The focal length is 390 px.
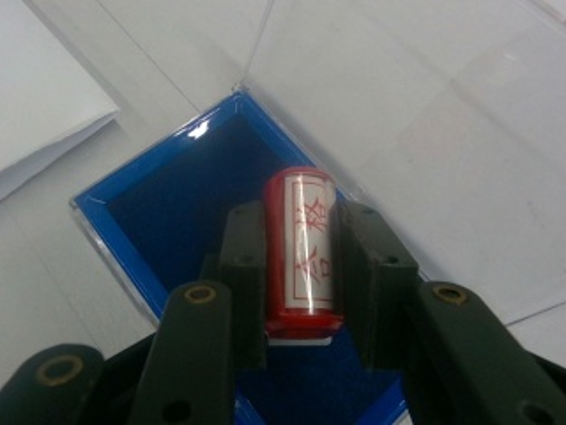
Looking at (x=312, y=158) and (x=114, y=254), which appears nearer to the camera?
(x=114, y=254)

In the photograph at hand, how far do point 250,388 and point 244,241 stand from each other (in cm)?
6.8

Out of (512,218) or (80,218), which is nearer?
(80,218)

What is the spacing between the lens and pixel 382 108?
189 mm

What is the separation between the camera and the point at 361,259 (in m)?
0.08

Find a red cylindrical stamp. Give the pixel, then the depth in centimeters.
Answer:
(299, 250), 9.0 centimeters

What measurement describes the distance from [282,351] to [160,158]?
0.285 ft

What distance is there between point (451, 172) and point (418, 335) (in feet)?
0.43

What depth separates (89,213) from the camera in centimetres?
14.0

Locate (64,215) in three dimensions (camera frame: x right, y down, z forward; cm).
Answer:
(-9.1, 0.1, 15.6)

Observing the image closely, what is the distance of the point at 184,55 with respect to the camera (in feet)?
0.62

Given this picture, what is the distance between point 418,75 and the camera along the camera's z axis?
0.20 m

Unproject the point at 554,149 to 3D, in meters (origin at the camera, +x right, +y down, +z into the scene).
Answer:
(0.131, -0.030, 0.191)

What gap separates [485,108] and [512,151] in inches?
0.98

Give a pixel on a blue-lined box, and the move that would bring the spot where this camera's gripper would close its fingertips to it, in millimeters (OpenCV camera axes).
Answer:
(175, 204), offset (-45, -9, 34)

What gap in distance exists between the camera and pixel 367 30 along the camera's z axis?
205 millimetres

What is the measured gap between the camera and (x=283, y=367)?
0.430ft

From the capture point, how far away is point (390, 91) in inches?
7.59
